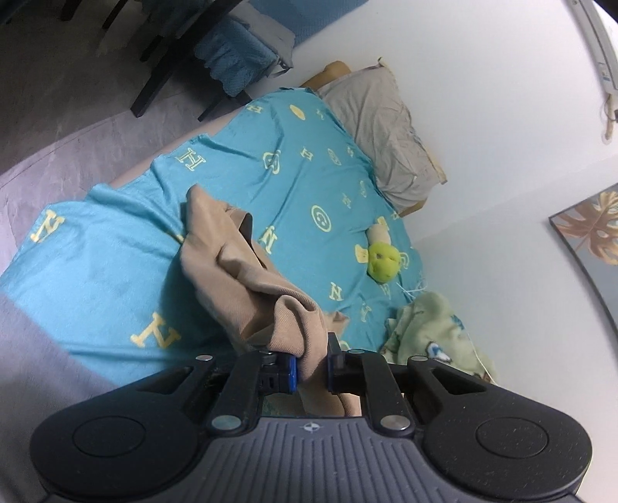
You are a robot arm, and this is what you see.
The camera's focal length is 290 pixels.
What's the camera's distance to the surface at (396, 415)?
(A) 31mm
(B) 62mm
B

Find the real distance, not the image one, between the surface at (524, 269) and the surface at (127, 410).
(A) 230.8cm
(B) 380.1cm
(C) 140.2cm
C

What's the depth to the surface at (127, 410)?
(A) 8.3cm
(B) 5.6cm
B

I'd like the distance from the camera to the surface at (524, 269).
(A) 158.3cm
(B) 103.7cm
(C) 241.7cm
B

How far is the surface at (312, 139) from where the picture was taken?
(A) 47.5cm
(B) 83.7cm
B

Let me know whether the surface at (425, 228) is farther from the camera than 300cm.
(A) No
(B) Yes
A

